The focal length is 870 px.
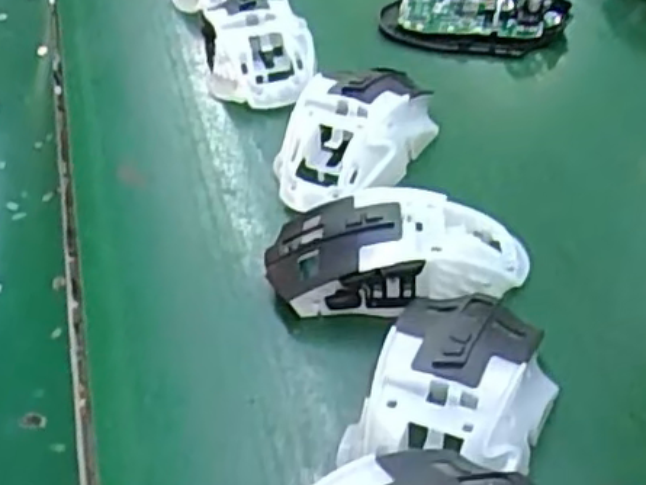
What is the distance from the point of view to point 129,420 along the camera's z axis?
36.2cm

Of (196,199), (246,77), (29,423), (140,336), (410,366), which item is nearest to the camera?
(410,366)

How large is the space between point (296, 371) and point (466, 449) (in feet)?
0.30

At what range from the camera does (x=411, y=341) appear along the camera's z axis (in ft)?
1.10

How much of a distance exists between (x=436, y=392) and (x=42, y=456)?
0.16 m

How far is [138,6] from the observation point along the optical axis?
0.62 meters

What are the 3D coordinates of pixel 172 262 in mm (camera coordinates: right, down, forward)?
(-75, 10, 431)

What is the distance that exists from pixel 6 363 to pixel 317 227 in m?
0.15

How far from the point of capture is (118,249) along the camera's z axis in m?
0.44

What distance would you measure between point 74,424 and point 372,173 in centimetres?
19.1

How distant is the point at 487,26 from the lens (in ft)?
1.82

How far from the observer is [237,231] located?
0.44 metres

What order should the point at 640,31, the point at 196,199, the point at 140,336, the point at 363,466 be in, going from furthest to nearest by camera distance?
the point at 640,31, the point at 196,199, the point at 140,336, the point at 363,466

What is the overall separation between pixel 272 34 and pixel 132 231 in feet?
0.53

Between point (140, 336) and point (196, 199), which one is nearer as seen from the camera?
point (140, 336)

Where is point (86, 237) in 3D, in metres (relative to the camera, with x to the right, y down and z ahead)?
(-0.121, -0.003, 0.444)

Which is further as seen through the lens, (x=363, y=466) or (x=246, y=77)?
(x=246, y=77)

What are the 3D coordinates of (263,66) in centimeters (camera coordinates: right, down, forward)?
(-3.6, -10.5, 52.4)

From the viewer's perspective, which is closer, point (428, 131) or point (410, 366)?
point (410, 366)

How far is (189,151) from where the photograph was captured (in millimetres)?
492

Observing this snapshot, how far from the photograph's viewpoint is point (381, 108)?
44.8 cm

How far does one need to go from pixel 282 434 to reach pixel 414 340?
0.216ft

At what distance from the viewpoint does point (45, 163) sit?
1.609ft
